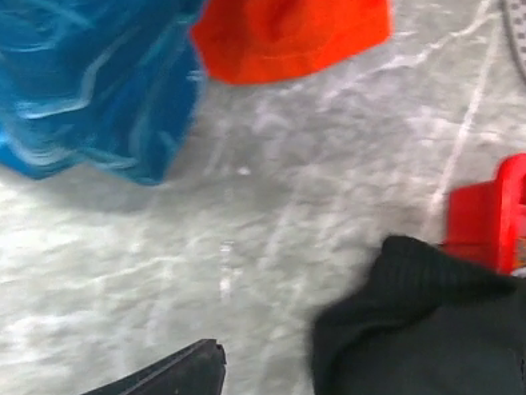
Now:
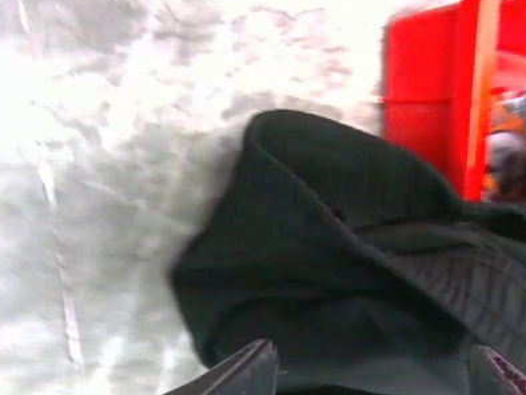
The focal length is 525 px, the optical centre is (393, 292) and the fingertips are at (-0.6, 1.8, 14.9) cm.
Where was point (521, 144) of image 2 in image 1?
out of view
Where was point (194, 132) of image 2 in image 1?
[313, 261]
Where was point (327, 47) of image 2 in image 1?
[404, 207]
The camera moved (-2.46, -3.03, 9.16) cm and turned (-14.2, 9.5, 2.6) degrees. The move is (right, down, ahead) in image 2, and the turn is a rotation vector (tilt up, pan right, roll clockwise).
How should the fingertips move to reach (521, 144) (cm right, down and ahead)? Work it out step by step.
Same point in image 1: out of view, so can't triangulate
Depth ≈ 31.2 cm
Right of the camera = (x - centre x) · depth / focal length = (521 - 393) · 31.2 / 525 = 7.6 cm
Down from the camera = (y - centre y) · depth / focal length = (144 - 292) · 31.2 / 525 = -8.8 cm
From the fingertips = (right, down, depth) - fingertips = (7.6, -8.8, 31.2) - (-0.6, 1.8, 14.9) = (8.2, -10.6, 16.3) cm
If I closed now, would that point be between the fingertips? no
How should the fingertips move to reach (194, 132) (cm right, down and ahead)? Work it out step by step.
Same point in image 1: (313, 261)
Lens distortion: small, but the point shifts too little to triangulate reliably
Depth ≈ 22.5 cm
Right of the camera = (x - centre x) · depth / focal length = (194 - 393) · 22.5 / 525 = -8.5 cm
Down from the camera = (y - centre y) · depth / focal length = (132 - 292) · 22.5 / 525 = -6.9 cm
From the fingertips = (right, down, depth) - fingertips = (-8.5, -6.9, 22.5) - (-0.6, 1.8, 14.9) = (-7.9, -8.7, 7.6) cm
If I closed now, would that point be between the fingertips? no
